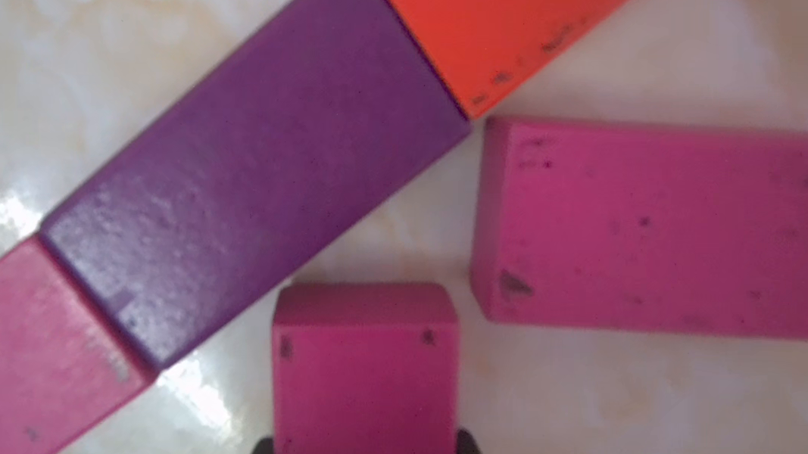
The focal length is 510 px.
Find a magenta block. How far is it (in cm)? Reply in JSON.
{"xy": [691, 232], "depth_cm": 7.5}
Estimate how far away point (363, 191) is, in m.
0.074
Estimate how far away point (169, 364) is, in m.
0.080
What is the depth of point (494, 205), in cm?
7.7
